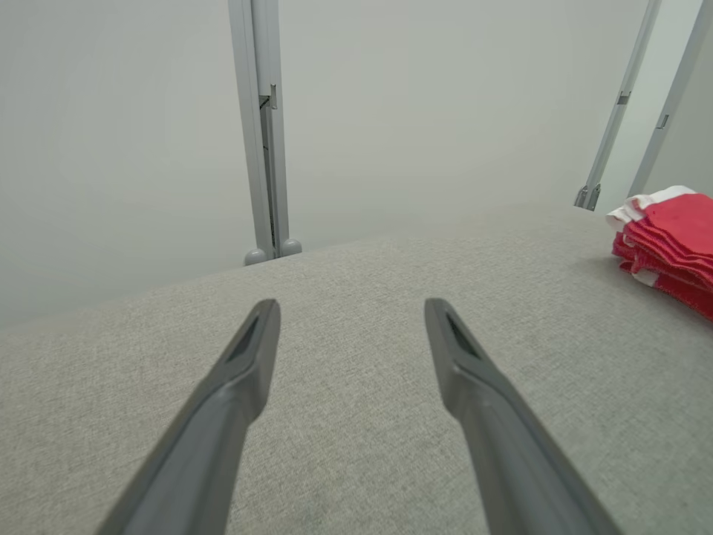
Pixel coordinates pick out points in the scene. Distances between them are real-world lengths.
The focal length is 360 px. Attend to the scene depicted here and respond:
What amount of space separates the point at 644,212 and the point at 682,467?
21.3 cm

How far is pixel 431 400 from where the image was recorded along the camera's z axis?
8.51 inches

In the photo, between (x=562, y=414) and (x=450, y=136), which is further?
(x=450, y=136)

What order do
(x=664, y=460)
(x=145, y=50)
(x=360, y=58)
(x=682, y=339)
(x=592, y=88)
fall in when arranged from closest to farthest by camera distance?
(x=664, y=460), (x=682, y=339), (x=145, y=50), (x=360, y=58), (x=592, y=88)

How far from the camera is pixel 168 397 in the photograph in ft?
0.65

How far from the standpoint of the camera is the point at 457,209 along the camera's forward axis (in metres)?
0.91

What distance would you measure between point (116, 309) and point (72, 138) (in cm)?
34.6

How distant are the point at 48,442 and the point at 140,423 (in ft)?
0.14

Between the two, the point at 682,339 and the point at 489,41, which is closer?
the point at 682,339

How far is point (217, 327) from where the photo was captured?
0.853 feet

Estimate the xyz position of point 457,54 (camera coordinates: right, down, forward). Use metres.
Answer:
(0.202, -0.428, 0.737)

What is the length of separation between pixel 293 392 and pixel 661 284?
324 mm

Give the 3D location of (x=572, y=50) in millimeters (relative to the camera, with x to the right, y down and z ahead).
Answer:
(533, -536, 889)

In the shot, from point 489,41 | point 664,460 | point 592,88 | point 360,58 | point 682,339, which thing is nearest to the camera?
point 664,460

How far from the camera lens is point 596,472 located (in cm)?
17.4

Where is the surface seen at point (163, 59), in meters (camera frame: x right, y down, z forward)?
(-0.263, -0.285, 0.501)

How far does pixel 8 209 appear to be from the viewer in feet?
1.54

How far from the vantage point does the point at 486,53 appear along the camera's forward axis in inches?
30.30

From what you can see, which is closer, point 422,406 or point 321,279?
point 422,406

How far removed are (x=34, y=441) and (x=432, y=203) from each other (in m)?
0.81

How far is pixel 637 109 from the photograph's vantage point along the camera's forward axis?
1041mm

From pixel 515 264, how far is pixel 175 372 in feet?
1.06

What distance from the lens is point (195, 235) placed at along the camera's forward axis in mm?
613
